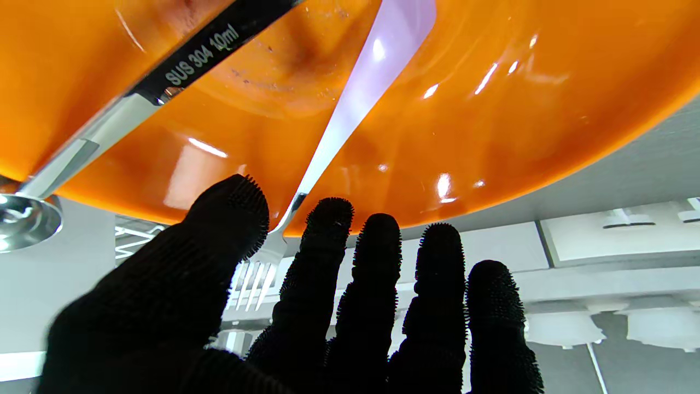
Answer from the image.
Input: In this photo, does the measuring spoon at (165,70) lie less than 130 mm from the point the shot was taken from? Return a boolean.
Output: true
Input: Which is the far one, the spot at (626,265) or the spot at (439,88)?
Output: spot at (626,265)
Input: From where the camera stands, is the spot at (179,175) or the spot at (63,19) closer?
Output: spot at (63,19)
